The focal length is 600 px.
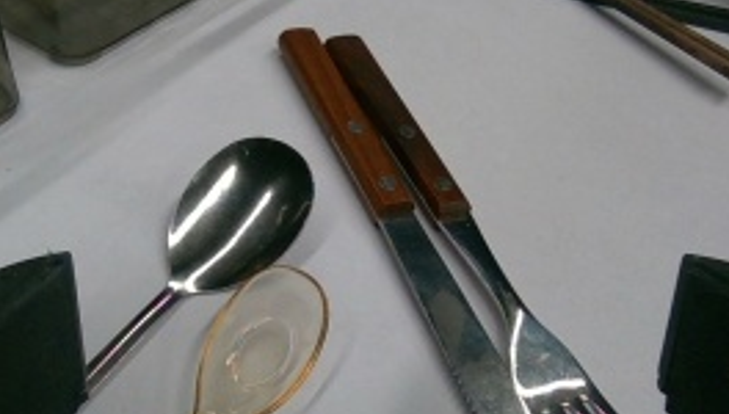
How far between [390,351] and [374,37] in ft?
0.52

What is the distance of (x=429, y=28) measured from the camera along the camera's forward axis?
286mm

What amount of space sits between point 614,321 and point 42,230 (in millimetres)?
174

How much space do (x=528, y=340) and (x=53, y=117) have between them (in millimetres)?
169

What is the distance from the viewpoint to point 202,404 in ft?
0.47

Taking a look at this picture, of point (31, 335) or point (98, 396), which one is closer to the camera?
point (31, 335)

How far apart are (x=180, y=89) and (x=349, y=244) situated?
9.1 cm

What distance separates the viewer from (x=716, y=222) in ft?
0.76

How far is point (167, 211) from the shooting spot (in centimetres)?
18.1

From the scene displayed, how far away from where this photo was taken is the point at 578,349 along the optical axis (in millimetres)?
179

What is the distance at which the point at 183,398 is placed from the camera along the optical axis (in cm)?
14.3

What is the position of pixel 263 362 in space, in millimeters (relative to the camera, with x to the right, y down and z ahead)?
(-27, 41, 154)

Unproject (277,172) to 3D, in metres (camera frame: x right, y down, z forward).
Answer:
(-0.026, -0.010, 0.175)

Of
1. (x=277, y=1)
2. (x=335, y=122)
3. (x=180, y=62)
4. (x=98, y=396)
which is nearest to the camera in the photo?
(x=98, y=396)

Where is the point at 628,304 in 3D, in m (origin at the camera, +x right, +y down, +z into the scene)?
(0.083, 0.031, 0.195)

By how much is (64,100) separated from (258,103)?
6.8 cm

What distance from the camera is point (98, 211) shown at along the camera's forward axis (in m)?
0.18

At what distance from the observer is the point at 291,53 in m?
0.23

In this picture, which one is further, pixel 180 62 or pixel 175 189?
pixel 180 62

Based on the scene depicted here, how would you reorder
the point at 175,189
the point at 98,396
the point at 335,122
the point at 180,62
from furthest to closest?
1. the point at 180,62
2. the point at 335,122
3. the point at 175,189
4. the point at 98,396

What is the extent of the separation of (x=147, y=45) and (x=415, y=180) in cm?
12.1

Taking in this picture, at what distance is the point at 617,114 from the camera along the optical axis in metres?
0.27
